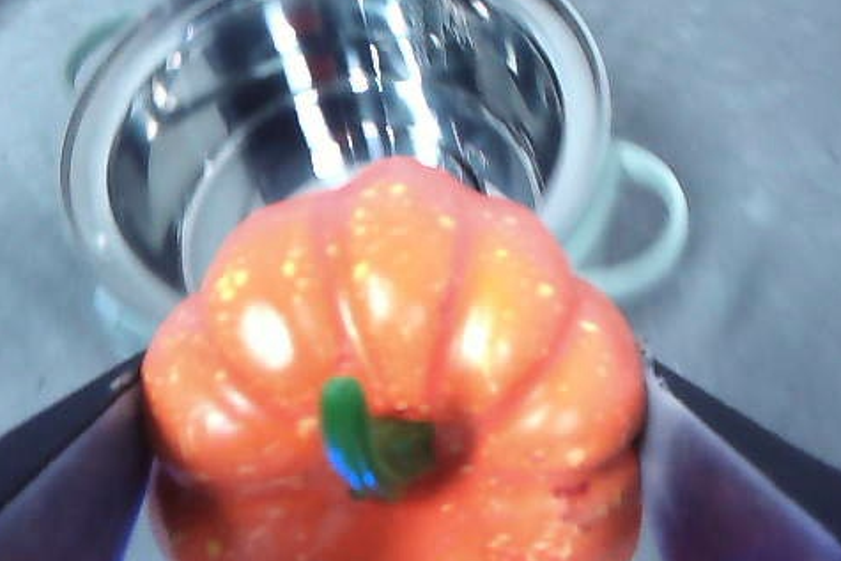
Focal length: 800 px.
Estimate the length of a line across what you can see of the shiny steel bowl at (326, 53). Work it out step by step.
True size ~ 24.3 cm
Edges: (62, 164), (594, 46)
Size in pixels = sqrt((594 - 62)**2 + (164 - 46)**2) = 545 px
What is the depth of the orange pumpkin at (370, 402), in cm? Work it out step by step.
True size ~ 6.4 cm
Edges: (147, 402), (643, 402)
Size in pixels = 643 - 147 = 496 px
Distance from the camera = focal length * true size / size in pixels = 800 * 6.4 / 496 = 10.3 cm
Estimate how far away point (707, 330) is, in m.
0.41
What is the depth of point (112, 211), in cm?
35.6
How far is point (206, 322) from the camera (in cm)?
10.4
